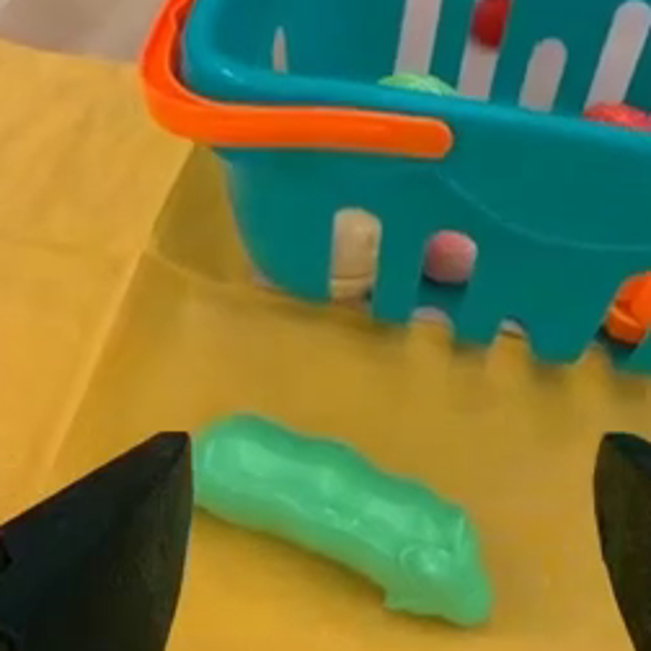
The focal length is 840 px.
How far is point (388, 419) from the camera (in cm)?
24.8
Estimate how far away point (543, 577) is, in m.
0.221
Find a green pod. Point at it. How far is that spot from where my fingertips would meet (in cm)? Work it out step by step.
Where the fingertips would meet: pixel (400, 473), depth ≈ 11.0 cm
Green pod: pixel (342, 515), depth ≈ 20.6 cm
Ahead = object depth − fingertip depth = 20.6 − 11.0 = 9.6 cm
Right of the fingertips ≈ -0.5 cm
Down from the fingertips ≈ 2.7 cm
Distance = √(ahead² + right² + down²) = √(9.6² + (-0.5)² + 2.7²) = 10.0 cm
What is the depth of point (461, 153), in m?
0.190
